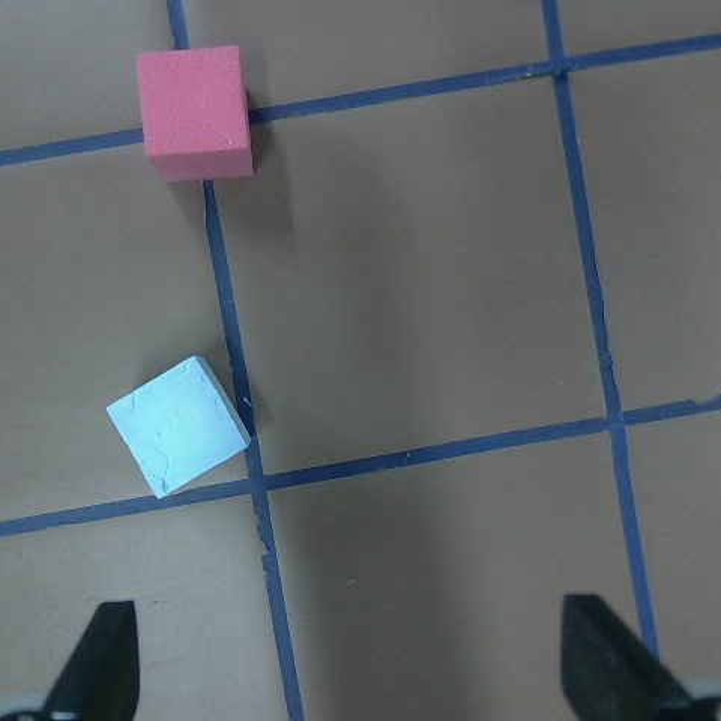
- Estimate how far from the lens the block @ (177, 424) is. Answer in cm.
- About 39.8 centimeters
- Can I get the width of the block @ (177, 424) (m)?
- About 0.062 meters
